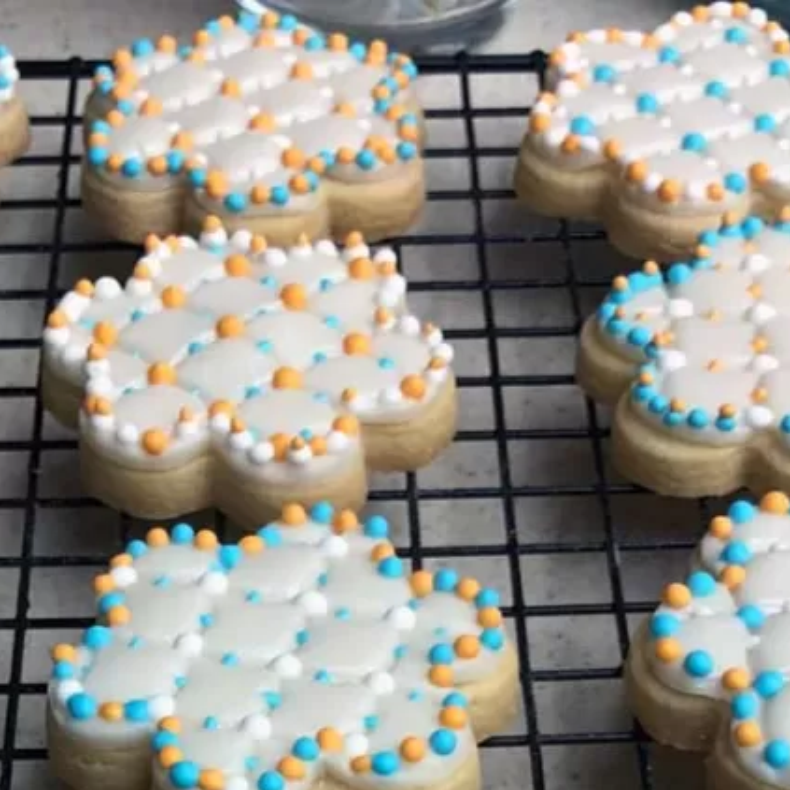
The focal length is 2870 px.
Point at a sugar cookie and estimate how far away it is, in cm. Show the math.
Position in the image: (245, 376)
Edges: (43, 380), (451, 372)
Size in pixels = sqrt((451 - 43)^2 + (380 - 372)^2) = 408 px
True size ≈ 7.0 cm
Depth = focal length * true size / size in pixels = 2870 * 7.0 / 408 = 49.2 cm
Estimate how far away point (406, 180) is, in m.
0.529
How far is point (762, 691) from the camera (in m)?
0.448
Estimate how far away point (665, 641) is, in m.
0.455
